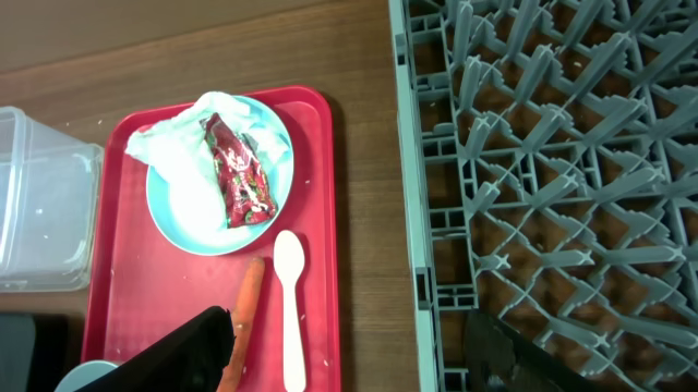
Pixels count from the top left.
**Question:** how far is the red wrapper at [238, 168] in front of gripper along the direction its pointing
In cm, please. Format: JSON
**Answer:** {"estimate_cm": 29.2}

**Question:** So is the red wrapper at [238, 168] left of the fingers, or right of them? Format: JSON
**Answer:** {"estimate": "left"}

